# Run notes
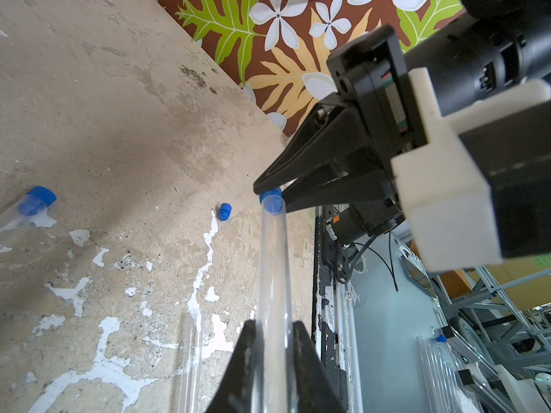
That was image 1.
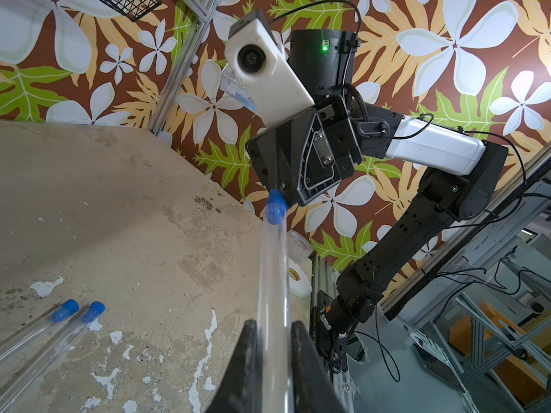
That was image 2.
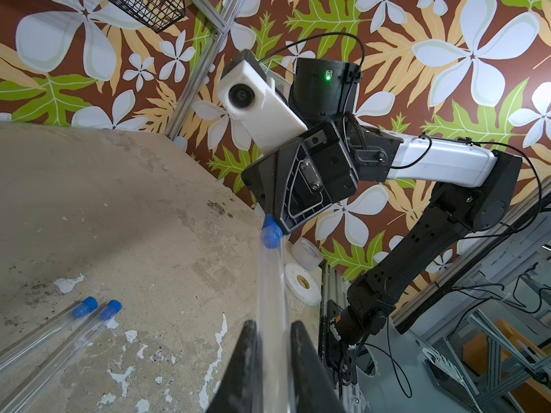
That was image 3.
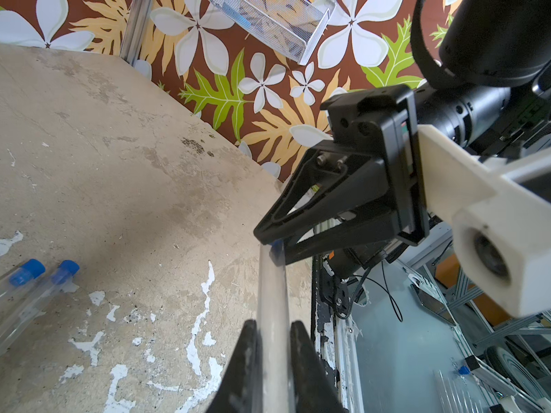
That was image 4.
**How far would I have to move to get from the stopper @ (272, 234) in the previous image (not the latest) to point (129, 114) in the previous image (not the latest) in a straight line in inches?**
29 inches.

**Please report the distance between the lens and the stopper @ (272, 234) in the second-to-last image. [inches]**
5 inches.

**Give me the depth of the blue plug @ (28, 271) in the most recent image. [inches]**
8 inches.

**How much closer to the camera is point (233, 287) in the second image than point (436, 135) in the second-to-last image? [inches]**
8 inches.

